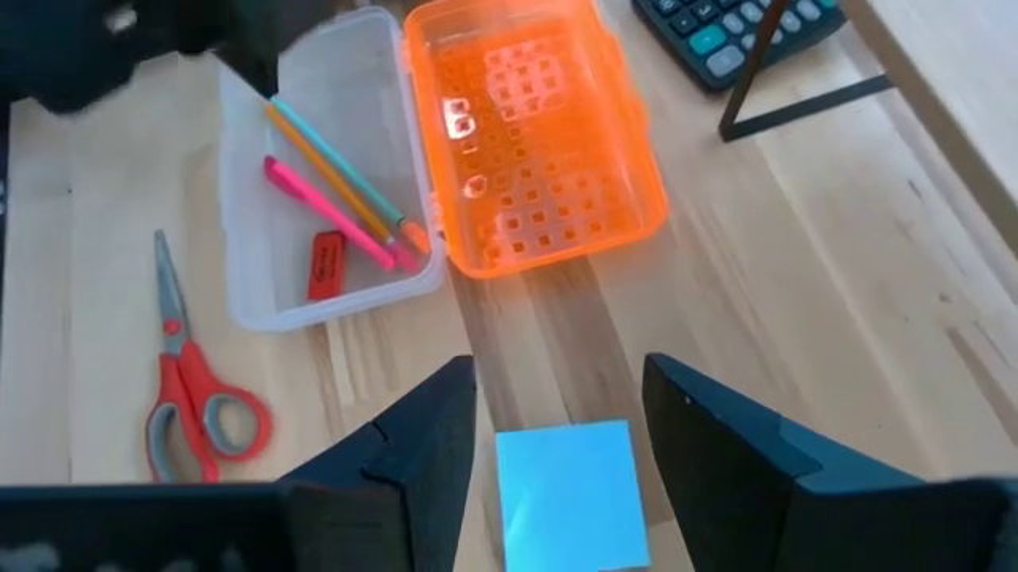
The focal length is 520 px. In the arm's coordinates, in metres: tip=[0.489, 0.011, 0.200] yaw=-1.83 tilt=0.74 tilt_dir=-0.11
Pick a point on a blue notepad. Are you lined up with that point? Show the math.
Blue notepad: at (571, 483)
Spot straight below the gripper: (581, 445)
Error right in the image ≈ -0.007 m
Error up in the image ≈ -0.020 m
Image right, in the arm's axes = (cos(yaw), sin(yaw)) = (cos(-1.83), sin(-1.83)) = (-0.256, -0.967)
Image up, in the arm's axes = (-sin(yaw), cos(yaw)) = (0.967, -0.256)
Move = error right × image right + error up × image up = -0.007 × (-0.256, -0.967) + (-0.020) × (0.967, -0.256) = (-0.018, 0.012) m
Target = tip + move = (0.489, 0.011) + (-0.018, 0.012) = (0.471, 0.023) m
Distance to move = √((-0.018)² + 0.012²) = 0.022 m
Lined up (within 0.02 m)? 0.022 ≥ 0.02, so no
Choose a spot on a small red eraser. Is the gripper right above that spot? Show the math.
Small red eraser: at (326, 264)
Spot straight below the gripper: (581, 445)
Error right in the image ≈ -0.162 m
Error up in the image ≈ 0.114 m
Image right, in the arm's axes = (cos(yaw), sin(yaw)) = (cos(-1.83), sin(-1.83)) = (-0.256, -0.967)
Image up, in the arm's axes = (-sin(yaw), cos(yaw)) = (0.967, -0.256)
Move = error right × image right + error up × image up = -0.162 × (-0.256, -0.967) + 0.114 × (0.967, -0.256) = (0.152, 0.127) m
Target = tip + move = (0.489, 0.011) + (0.152, 0.127) = (0.641, 0.138) m
Distance to move = √(0.152² + 0.127²) = 0.198 m
Lined up (within 0.02 m)? 0.198 ≥ 0.02, so no
